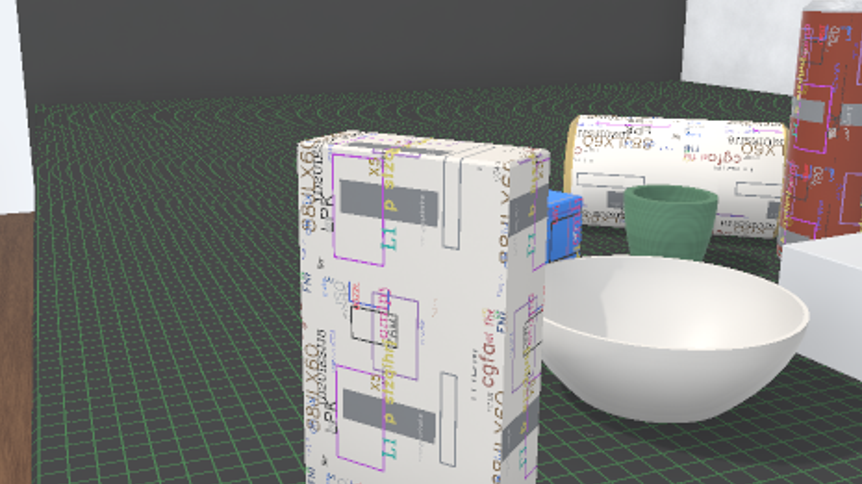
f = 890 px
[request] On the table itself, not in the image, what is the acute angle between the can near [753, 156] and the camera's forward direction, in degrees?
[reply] 75 degrees
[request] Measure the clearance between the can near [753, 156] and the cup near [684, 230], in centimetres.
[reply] 1.4 cm
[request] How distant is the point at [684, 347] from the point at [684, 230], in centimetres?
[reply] 11.3 cm
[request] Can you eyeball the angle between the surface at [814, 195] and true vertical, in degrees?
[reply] 0 degrees
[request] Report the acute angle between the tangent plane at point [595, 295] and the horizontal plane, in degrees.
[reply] 61 degrees
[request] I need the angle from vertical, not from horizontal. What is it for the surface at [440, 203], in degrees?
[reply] 0 degrees
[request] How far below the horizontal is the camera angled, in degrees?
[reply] 16 degrees
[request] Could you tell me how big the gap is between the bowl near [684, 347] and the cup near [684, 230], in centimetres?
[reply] 8.9 cm
